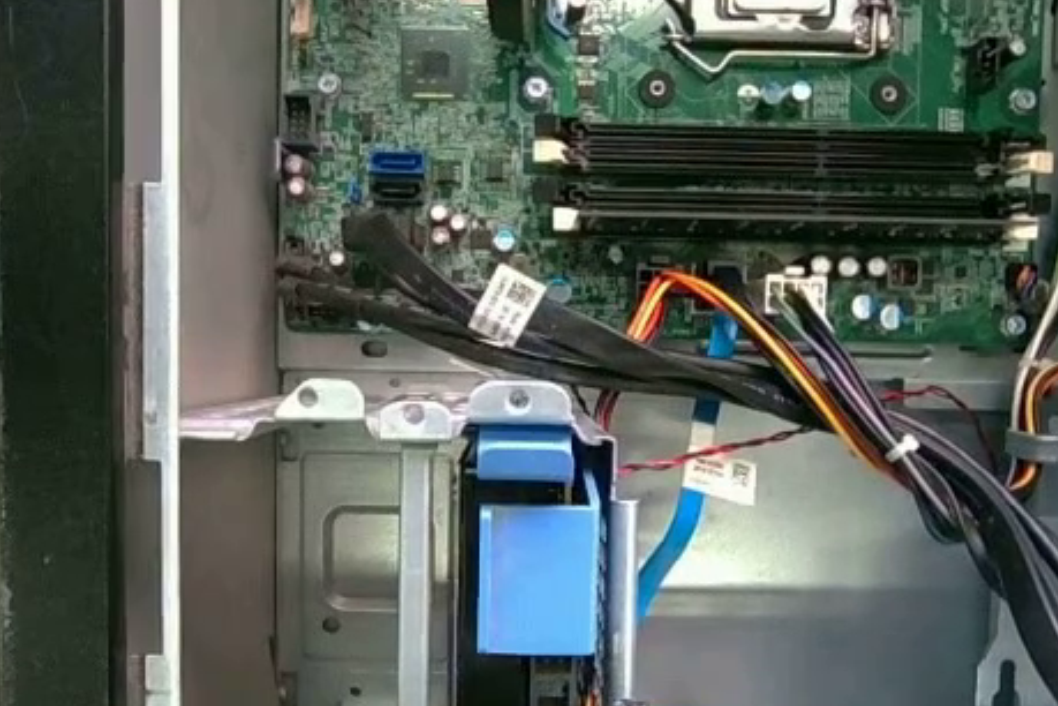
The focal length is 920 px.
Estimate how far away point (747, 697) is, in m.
0.320
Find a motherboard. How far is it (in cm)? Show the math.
Location: (605, 61)
Edges: (284, 94), (1038, 94)
Size in pixels = 1038 - 284 = 754 px
Actual size ~ 23.9 cm
Distance from the camera = focal length * actual size / size in pixels = 920 * 23.9 / 754 = 29.2 cm
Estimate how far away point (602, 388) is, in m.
0.244
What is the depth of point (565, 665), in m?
0.164
